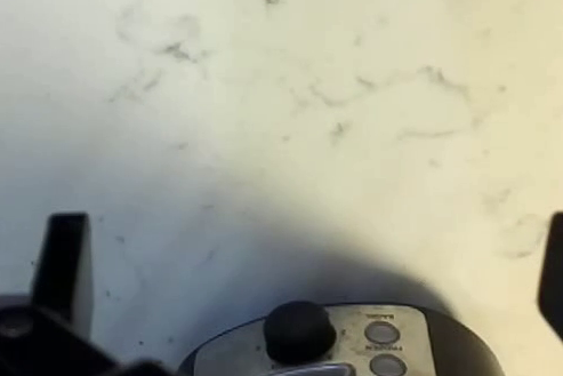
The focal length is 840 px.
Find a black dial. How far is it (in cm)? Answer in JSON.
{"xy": [300, 335], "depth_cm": 33.2}
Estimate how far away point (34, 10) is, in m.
0.338
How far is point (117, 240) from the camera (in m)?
0.380
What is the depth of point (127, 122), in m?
0.354
